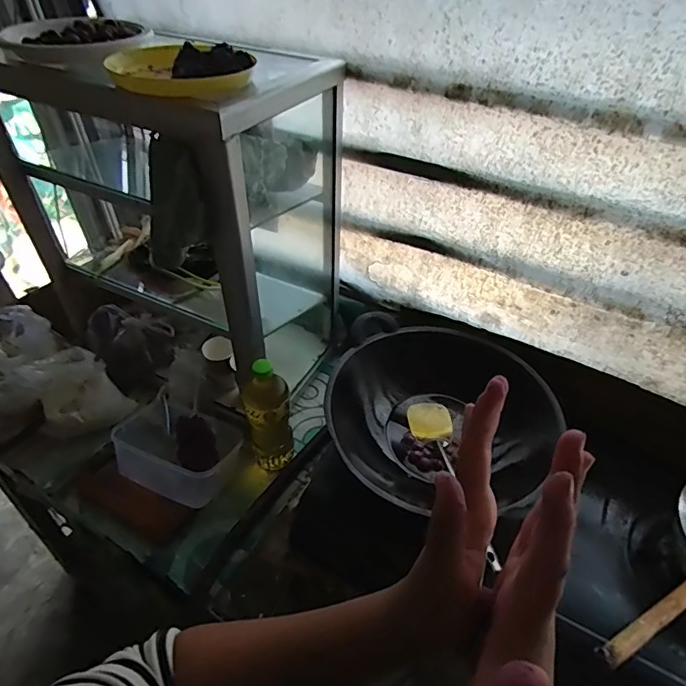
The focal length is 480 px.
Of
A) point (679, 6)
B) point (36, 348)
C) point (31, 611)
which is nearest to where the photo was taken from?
point (679, 6)

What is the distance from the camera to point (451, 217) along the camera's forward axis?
2.605 feet

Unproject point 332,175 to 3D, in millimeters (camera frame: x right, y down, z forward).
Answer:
(-18, -284, 808)

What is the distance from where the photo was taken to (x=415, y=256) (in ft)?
2.882

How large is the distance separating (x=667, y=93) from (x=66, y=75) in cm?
79.0

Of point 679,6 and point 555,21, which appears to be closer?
point 679,6

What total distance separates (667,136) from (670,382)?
1.280ft

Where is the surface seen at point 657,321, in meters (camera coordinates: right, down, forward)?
(0.467, -0.032, 0.707)

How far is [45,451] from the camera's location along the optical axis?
2.838 feet

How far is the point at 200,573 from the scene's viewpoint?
72.0cm

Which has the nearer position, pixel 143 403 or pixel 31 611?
pixel 143 403

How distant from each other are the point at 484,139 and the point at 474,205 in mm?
104

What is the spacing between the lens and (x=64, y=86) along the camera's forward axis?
0.737 m

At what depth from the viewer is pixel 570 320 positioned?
0.784 meters

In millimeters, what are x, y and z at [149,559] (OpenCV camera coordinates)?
(-305, 340, 749)

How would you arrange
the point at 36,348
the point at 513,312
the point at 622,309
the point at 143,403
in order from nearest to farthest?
the point at 622,309 < the point at 513,312 < the point at 36,348 < the point at 143,403

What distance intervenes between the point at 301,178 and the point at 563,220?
1.316 feet

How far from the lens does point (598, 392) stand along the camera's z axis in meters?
0.973

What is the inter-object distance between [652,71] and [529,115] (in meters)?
0.140

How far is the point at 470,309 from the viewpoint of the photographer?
0.881m

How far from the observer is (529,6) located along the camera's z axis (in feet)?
1.865

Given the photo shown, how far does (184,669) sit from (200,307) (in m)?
0.781

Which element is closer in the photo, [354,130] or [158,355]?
[354,130]
